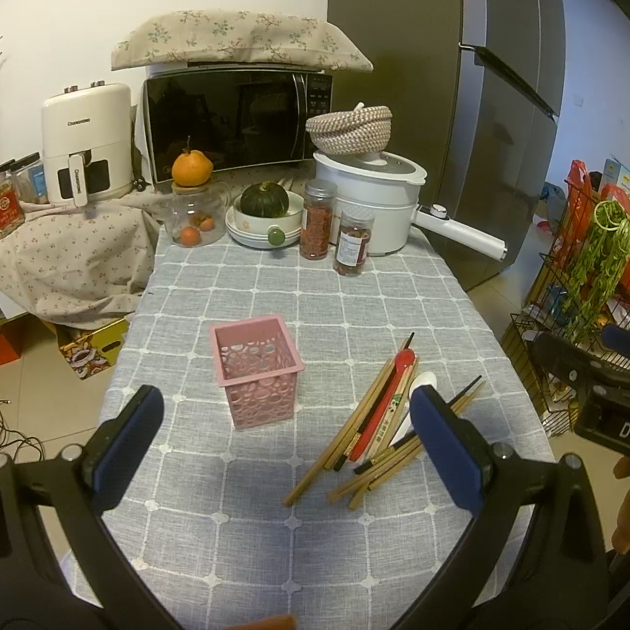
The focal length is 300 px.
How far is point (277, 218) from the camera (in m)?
0.54
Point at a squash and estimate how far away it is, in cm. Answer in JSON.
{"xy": [264, 200], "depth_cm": 55.4}
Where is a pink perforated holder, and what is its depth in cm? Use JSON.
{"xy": [262, 388], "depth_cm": 26.9}
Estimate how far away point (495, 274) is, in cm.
109.9
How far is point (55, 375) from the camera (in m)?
0.67
